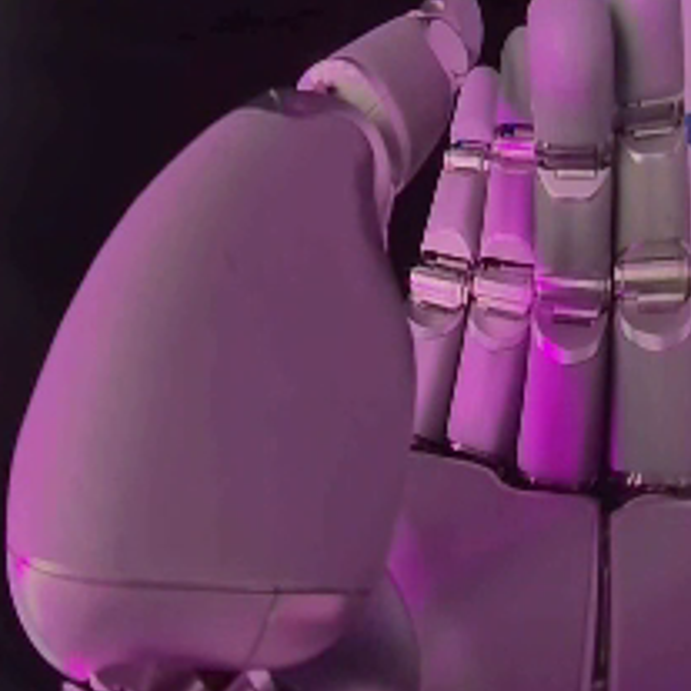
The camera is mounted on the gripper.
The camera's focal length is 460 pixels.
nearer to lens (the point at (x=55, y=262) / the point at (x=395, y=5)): point at (x=395, y=5)
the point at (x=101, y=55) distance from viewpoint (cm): 72.6
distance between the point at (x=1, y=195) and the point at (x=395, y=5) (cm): 83.0
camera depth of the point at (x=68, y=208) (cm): 71.6
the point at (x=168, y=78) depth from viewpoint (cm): 68.9
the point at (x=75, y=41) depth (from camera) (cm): 74.6
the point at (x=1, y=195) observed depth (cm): 75.6
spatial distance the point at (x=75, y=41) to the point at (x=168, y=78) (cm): 28.7
